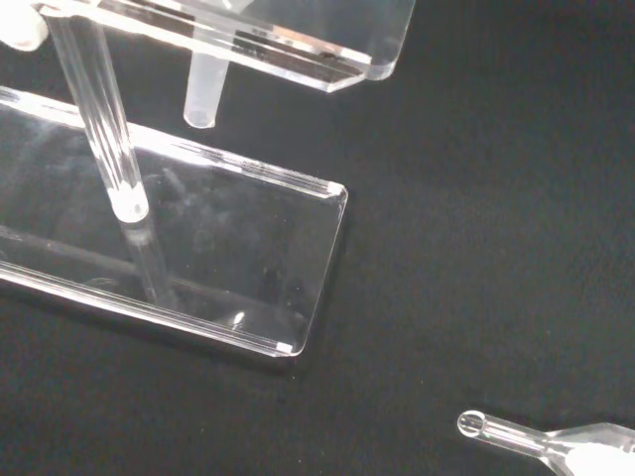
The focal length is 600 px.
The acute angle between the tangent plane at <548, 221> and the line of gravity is 90 deg.
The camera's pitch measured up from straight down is 29 deg.
